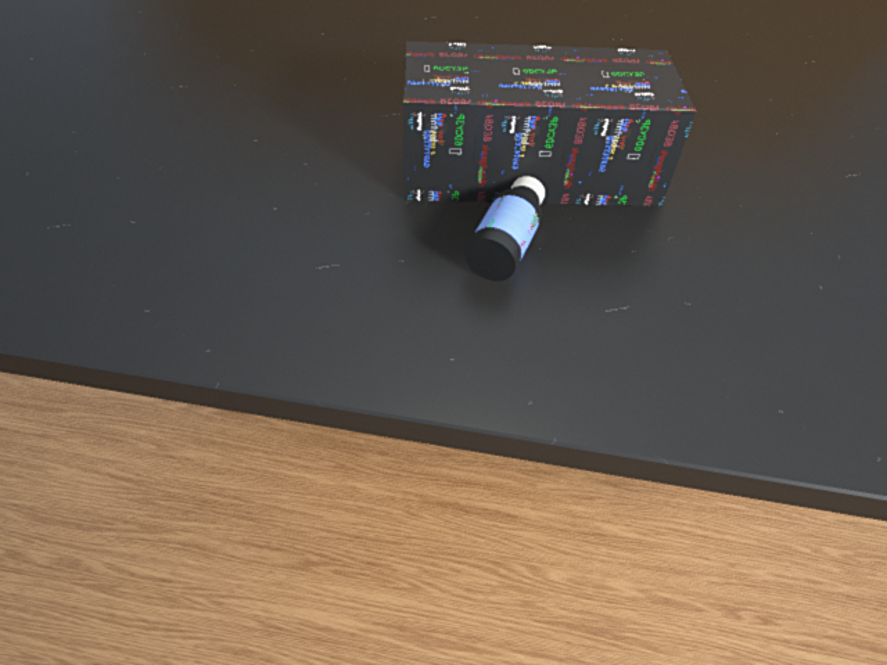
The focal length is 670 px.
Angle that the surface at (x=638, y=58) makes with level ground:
0°
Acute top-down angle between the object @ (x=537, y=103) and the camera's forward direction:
86°
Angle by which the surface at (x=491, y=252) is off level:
90°
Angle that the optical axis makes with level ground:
49°
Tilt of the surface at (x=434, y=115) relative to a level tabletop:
90°
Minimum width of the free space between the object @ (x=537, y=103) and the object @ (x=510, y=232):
0.004 m
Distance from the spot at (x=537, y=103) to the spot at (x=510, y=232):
0.113 m
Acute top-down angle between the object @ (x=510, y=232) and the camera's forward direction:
20°
